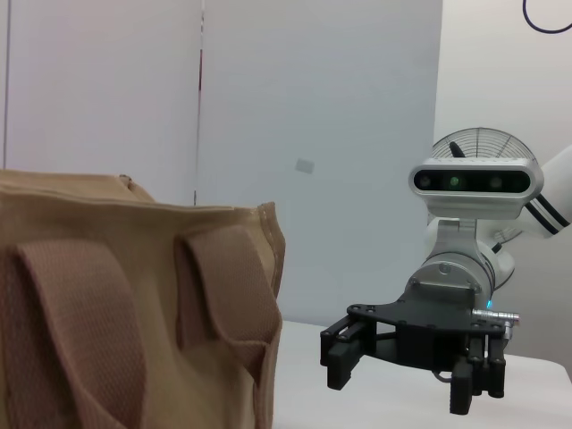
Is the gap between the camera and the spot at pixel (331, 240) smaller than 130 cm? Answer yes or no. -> Yes
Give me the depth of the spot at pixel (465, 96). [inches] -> Its depth is about 89.8 in.
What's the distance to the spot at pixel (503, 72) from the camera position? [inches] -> Its depth is about 87.5 in.
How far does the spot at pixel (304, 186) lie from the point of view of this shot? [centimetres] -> Estimated at 89.6 cm.
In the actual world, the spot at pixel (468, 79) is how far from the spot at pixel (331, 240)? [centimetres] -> That's roughly 166.5 cm.
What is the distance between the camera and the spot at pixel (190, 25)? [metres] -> It's roughly 0.911 m from the lens.
